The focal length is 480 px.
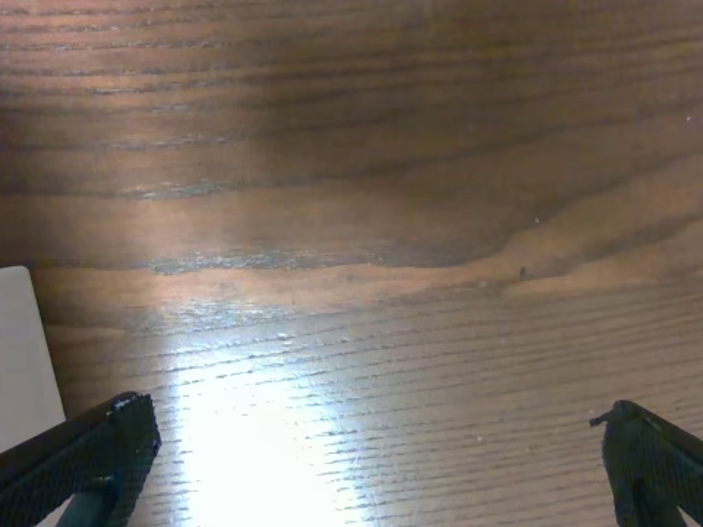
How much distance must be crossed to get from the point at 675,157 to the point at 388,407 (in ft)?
0.478

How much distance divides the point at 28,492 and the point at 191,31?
0.147m

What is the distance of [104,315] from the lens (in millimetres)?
172

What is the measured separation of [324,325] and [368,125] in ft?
0.243

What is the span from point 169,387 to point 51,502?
0.107m

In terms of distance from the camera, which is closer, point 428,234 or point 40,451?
point 40,451

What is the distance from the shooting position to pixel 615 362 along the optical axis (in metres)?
0.182

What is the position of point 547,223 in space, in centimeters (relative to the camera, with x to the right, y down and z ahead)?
(7.4, -1.5, 17.5)

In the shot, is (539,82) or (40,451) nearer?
(40,451)

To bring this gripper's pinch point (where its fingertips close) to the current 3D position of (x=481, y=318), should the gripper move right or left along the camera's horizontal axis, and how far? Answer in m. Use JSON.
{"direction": "right", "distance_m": 0.045}

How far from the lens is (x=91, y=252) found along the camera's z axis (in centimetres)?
16.9

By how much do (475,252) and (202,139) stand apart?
0.105 meters

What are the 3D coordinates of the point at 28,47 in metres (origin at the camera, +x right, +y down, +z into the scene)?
(-0.107, -0.072, 0.161)

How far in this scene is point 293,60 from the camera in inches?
6.52

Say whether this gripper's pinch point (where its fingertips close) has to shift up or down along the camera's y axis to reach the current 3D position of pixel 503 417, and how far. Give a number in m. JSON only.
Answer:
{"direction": "down", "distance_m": 0.026}

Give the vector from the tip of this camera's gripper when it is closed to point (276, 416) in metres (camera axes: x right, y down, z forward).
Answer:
(-0.032, 0.022, 0.083)

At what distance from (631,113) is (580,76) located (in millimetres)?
24

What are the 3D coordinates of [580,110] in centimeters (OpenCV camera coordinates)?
(8.5, -5.7, 17.1)

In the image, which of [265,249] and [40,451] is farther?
[265,249]

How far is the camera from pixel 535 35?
0.168 meters

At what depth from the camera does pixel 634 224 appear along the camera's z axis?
17.7 cm

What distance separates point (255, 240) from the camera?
0.171m

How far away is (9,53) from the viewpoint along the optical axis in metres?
0.161

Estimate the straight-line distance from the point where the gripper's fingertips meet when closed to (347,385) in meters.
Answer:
0.085

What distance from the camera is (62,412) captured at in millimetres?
173
